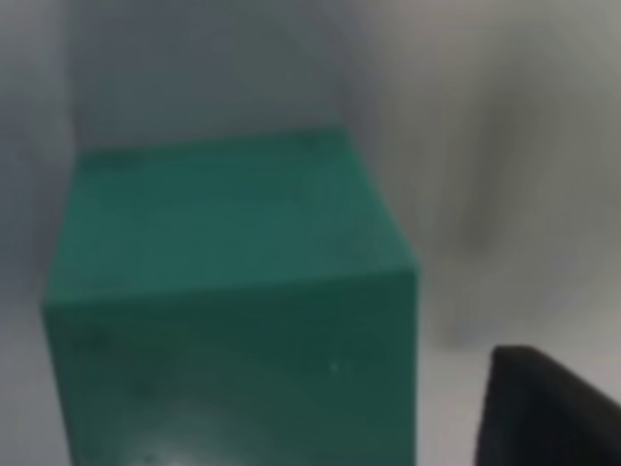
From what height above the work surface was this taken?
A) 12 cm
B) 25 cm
A)
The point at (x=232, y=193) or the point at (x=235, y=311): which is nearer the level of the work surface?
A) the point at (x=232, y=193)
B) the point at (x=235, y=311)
A)
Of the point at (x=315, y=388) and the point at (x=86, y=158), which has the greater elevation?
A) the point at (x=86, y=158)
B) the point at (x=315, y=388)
B)
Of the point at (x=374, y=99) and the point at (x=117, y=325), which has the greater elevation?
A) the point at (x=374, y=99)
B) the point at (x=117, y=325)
B)
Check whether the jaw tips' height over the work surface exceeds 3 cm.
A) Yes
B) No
B)
